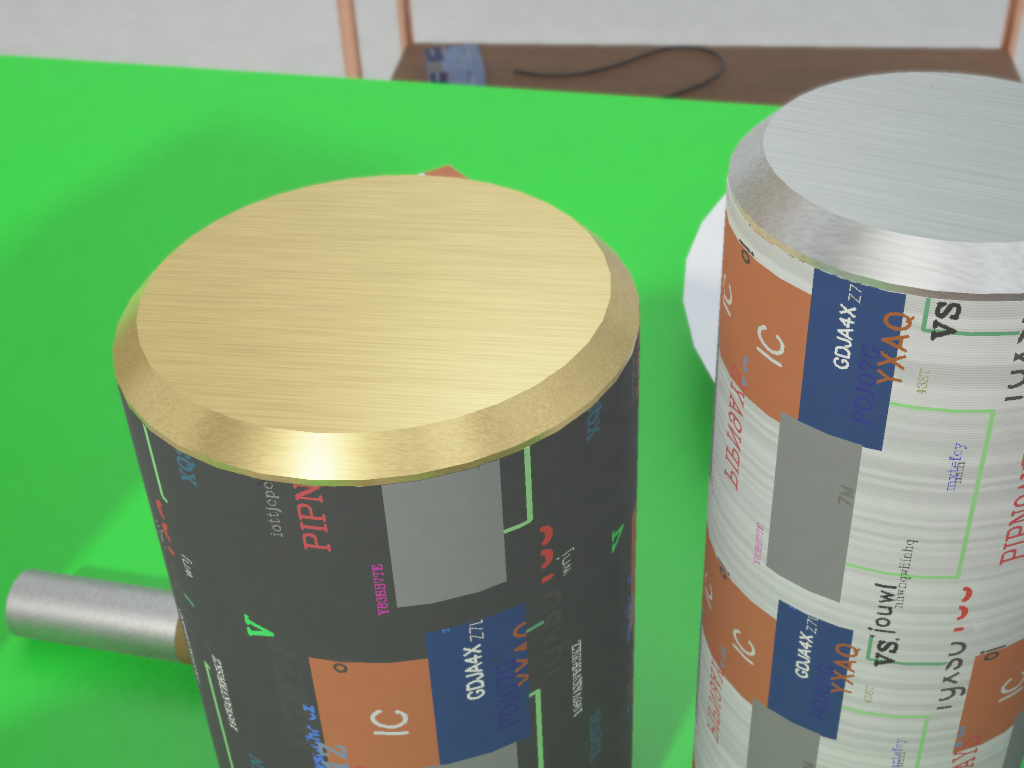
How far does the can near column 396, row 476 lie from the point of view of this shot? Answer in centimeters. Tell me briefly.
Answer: Looks like 16.3 centimetres.
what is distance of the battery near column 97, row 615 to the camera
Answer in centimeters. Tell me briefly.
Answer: Maybe 27.7 centimetres.
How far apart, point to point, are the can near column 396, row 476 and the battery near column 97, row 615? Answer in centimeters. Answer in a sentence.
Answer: They're about 13.8 centimetres apart.
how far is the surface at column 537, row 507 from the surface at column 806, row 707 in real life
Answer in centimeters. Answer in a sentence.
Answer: The distance is about 5.2 centimetres.
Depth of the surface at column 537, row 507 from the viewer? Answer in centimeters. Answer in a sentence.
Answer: It's roughly 17.5 centimetres from the lens.
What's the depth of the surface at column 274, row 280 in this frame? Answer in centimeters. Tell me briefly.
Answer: Approximately 19.3 centimetres.
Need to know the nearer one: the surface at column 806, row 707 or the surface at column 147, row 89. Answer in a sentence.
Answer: The surface at column 806, row 707 is closer.
